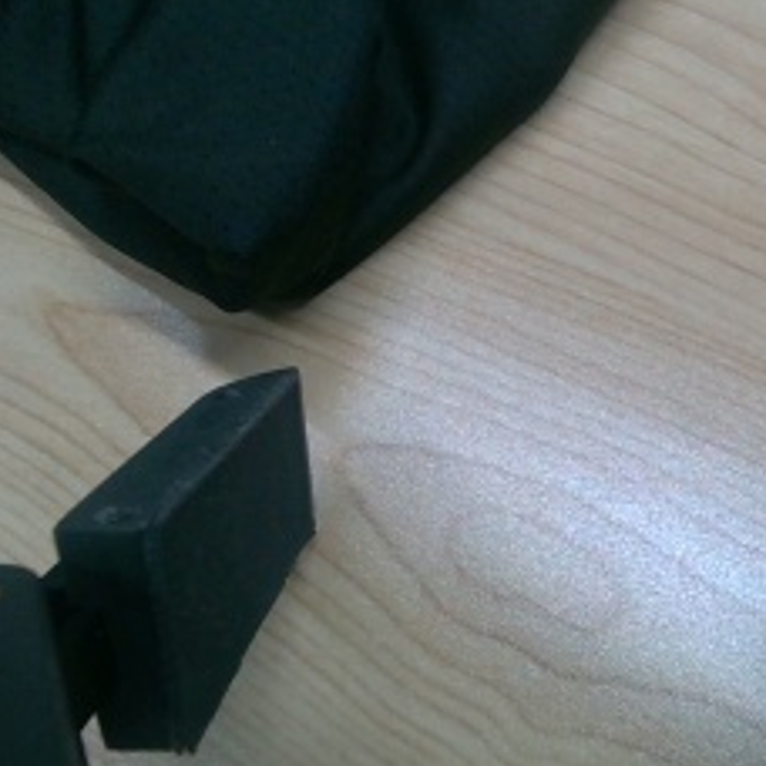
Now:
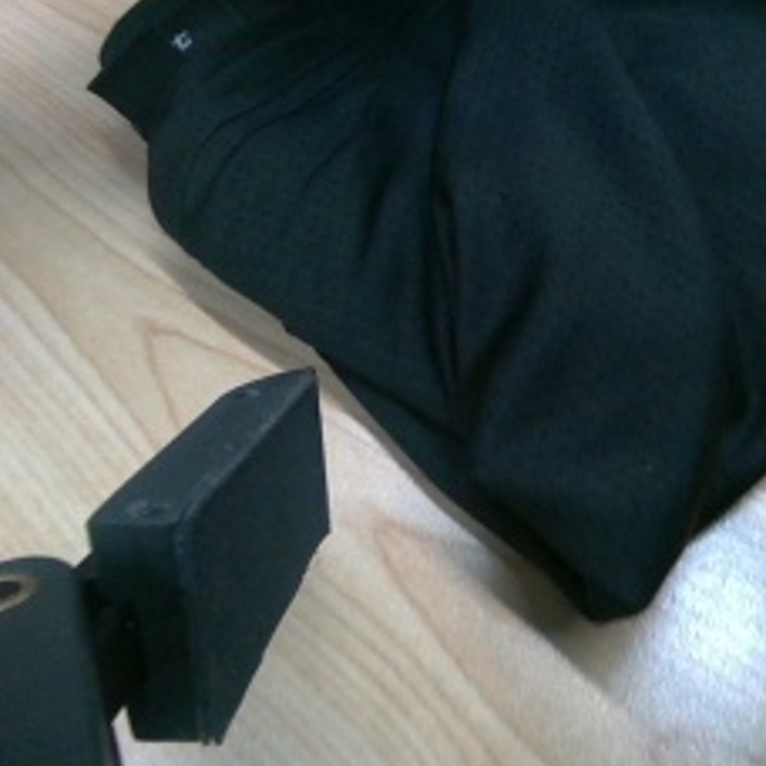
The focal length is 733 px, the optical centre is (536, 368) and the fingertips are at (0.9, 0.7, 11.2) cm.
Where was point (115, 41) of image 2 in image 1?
out of view
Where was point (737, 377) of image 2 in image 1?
[392, 93]
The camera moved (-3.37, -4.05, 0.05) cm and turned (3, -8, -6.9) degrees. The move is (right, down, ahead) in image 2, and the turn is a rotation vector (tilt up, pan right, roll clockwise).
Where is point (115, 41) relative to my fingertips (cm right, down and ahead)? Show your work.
Match in image 1: out of view, so can't triangulate
Depth by eye ≈ 16.2 cm
Right of the camera = (x − centre x) × depth ÷ focal length = (115 − 536) × 16.2 ÷ 733 = -9.3 cm
Down from the camera = (y − centre y) × depth ÷ focal length = (41 − 368) × 16.2 ÷ 733 = -7.2 cm
From the fingertips = (right, down, depth) − fingertips = (-9.3, -7.2, 16.2) − (0.9, 0.7, 11.2) = (-10.2, -7.9, 5.0) cm
Between the fingers? no
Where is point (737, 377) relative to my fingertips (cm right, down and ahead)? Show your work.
Match in image 1: (392, 93)
Lens distortion: small
Corrected for the turn = (392, 93) rotated by (-3, 8, 6.9) degrees = (528, 131)
Shift in y = 131 − 377 = -246 px
Pixels from centre = 131 − 368 = -237 px
Depth = (focal length × move down − pixels from centre × move ahead) ÷ shift = (733 × (-4.05) − (-237) × 0.05) ÷ (-246) = (-2968.65 − (-11.85)) ÷ (-246) = -2956.8 ÷ (-246) = 12.0 cm
Right of the camera = (x − centre x) × depth ÷ focal length = (737 − 536) × 12.0 ÷ 733 = 3.3 cm
Down from the camera = (y − centre y) × depth ÷ focal length = (377 − 368) × 12.0 ÷ 733 = 0.1 cm
From the fingertips = (right, down, depth) − fingertips = (3.3, 0.1, 12.0) − (0.9, 0.7, 11.2) = (2.4, -0.6, 0.8) cm
Between the fingers? maybe
